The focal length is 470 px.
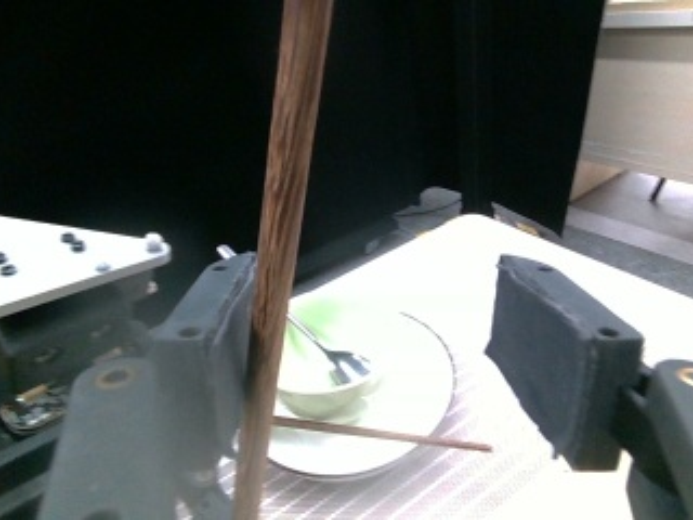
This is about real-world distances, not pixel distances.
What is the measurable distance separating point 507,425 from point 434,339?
8.9 cm

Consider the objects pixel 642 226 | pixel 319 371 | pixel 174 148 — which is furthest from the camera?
pixel 642 226

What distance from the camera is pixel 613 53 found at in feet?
4.77

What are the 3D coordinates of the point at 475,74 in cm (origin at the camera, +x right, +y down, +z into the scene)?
(39.5, -57.0, 144.8)

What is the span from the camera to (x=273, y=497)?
0.34 metres

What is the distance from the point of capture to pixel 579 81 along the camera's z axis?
47.75 inches

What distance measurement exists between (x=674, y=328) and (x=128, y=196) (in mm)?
1131

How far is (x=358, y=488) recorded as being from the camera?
0.34 m

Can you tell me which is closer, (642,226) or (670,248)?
(670,248)

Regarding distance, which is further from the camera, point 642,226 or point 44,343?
point 642,226

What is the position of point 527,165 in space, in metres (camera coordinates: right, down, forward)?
(0.561, -0.294, 1.472)

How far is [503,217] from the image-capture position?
5.666 ft

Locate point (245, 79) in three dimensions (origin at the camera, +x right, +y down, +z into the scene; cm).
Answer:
(-26.2, -46.9, 121.0)

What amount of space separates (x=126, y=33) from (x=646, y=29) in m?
1.39

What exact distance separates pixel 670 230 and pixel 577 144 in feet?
2.10

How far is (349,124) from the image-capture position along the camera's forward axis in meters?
1.49

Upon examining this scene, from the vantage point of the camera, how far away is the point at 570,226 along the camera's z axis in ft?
5.84

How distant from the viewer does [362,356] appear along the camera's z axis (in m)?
0.40

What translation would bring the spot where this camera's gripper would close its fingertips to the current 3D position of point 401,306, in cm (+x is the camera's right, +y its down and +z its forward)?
(5.2, 4.3, 38.7)

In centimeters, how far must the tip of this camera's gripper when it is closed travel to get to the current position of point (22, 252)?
11.8

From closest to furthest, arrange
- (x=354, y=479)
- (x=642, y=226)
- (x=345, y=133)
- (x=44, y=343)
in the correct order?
1. (x=44, y=343)
2. (x=354, y=479)
3. (x=345, y=133)
4. (x=642, y=226)

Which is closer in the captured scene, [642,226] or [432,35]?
[432,35]

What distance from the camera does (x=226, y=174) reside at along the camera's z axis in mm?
1286

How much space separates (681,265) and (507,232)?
4.072 ft

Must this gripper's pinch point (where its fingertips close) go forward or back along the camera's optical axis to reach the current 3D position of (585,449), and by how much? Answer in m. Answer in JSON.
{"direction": "back", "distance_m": 0.038}

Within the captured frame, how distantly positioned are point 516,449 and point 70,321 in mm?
308

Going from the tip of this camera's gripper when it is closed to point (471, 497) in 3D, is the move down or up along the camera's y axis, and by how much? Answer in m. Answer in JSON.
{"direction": "down", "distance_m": 0.153}
